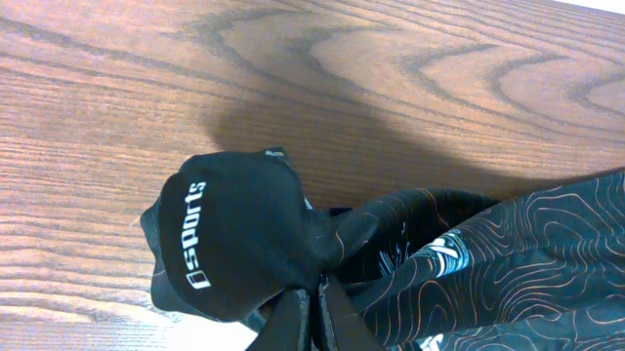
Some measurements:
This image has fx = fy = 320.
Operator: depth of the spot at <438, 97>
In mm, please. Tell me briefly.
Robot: 320 millimetres.
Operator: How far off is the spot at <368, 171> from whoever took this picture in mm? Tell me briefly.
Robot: About 302 millimetres from the camera.
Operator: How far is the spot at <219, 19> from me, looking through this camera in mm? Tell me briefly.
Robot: Its depth is about 289 millimetres.
